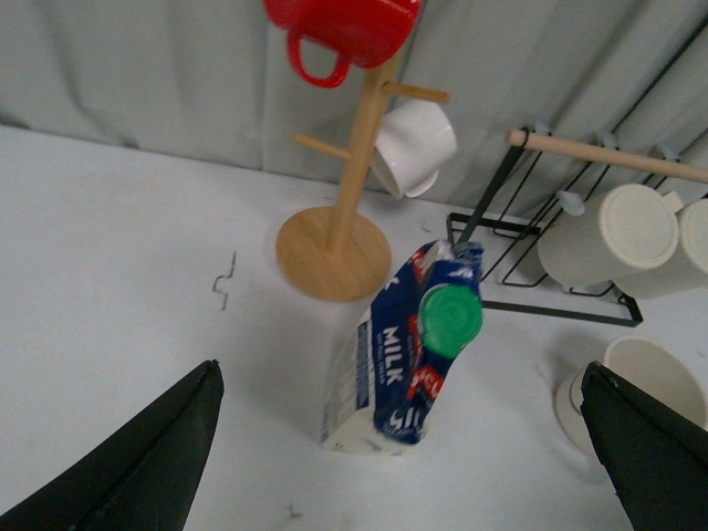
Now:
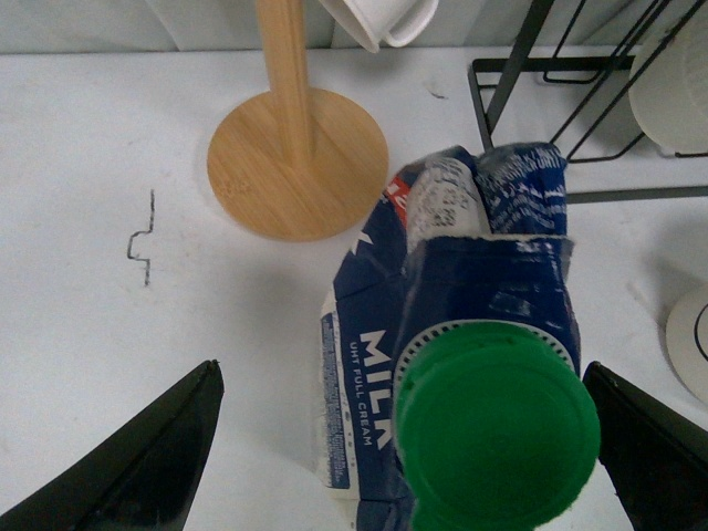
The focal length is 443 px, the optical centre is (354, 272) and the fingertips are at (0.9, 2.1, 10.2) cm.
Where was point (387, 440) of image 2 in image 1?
[393, 379]
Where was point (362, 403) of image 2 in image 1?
[381, 363]
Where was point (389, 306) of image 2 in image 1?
[402, 314]
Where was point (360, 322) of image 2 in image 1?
[384, 323]
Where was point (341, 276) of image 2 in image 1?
[376, 301]
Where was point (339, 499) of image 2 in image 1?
[360, 414]
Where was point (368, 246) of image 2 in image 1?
[396, 284]
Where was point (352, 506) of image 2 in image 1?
[369, 414]
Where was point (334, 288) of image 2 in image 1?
[371, 307]
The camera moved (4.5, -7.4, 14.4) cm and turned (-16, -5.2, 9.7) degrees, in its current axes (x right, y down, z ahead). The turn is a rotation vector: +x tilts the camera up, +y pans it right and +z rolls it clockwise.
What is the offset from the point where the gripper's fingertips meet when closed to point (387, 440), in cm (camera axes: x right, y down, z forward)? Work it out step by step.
Match in image 1: (393, 379)
Lens distortion: small
With the camera's turn undone = (393, 379) rotated by (16, 5.2, -9.7) degrees = (439, 243)
Parallax in y = 243 - 440 = -197 px
Pixels from centre = 243 - 272 = -29 px
Depth = (focal length * move down - pixels from centre * move ahead) / parallax = (443 * (-7.4) - (-29) * 14.4) / (-197) = (-3278.2 - (-417.6)) / (-197) = -2860.6 / (-197) = 14.5 cm
Right of the camera = (x - centre x) * depth / focal length = (387 - 354) * 14.5 / 443 = 1.1 cm
Down from the camera = (y - centre y) * depth / focal length = (440 - 272) * 14.5 / 443 = 5.5 cm
Offset = (right, down, depth) - fingertips = (1.1, 5.5, 14.5) - (0.9, 2.1, 10.2) = (0.2, 3.4, 4.3) cm
Between the fingers? no
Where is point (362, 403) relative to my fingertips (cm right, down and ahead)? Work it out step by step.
Match in image 1: (381, 363)
Lens distortion: small
With the camera's turn undone = (381, 363) rotated by (16, 5.2, -9.7) degrees = (425, 230)
Parallax in y = 230 - 403 = -173 px
Pixels from centre = 230 - 272 = -42 px
Depth = (focal length * move down - pixels from centre * move ahead) / parallax = (443 * (-7.4) - (-42) * 14.4) / (-173) = (-3278.2 - (-604.8)) / (-173) = -2673.4 / (-173) = 15.5 cm
Right of the camera = (x - centre x) * depth / focal length = (362 - 354) * 15.5 / 443 = 0.3 cm
Down from the camera = (y - centre y) * depth / focal length = (403 - 272) * 15.5 / 443 = 4.6 cm
Offset = (right, down, depth) - fingertips = (0.3, 4.6, 15.5) - (0.9, 2.1, 10.2) = (-0.6, 2.5, 5.3) cm
Between the fingers? no
